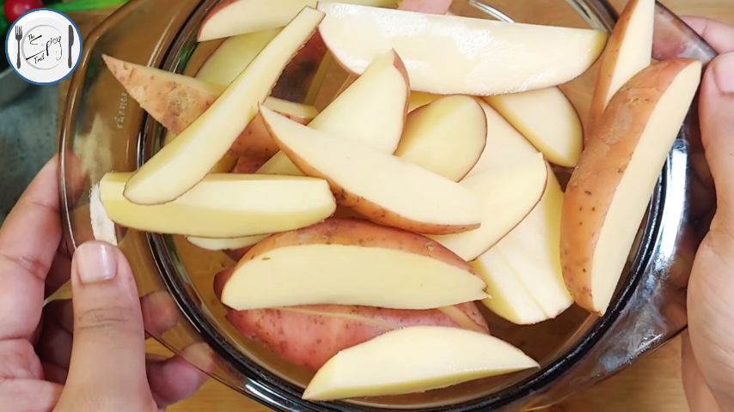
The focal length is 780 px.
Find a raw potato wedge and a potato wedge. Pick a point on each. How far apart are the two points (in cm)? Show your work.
Raw potato wedge: at (335, 327), depth ≈ 25.5 cm
Potato wedge: at (350, 270), depth ≈ 24.2 cm
Gap across the image ≈ 2.0 cm
Depth gap = 25.5 - 24.2 = 1.3 cm
Straight-line distance = sqrt(gap across the image^2 + depth gap^2) = sqrt(2.0^2 + 1.3^2) = 2.4 cm
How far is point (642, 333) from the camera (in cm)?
27.4
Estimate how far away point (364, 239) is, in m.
0.241
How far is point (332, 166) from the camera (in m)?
0.236
